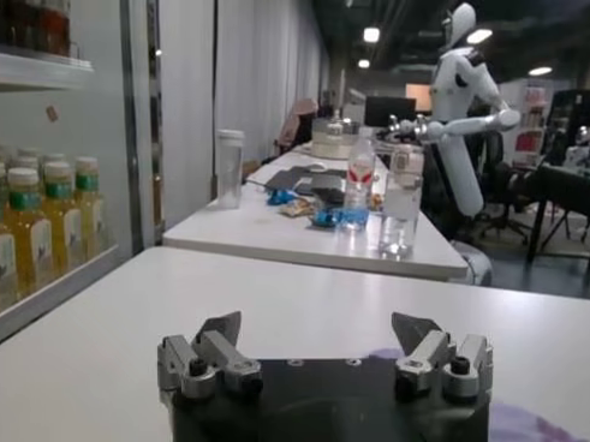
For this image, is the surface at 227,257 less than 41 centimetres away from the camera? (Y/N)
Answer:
N
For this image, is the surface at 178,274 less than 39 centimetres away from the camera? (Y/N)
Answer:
N
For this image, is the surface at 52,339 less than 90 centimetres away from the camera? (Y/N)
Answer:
Y
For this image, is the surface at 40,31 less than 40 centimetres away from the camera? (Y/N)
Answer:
N
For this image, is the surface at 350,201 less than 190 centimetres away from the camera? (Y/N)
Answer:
Y
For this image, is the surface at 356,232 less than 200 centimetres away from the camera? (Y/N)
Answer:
Y
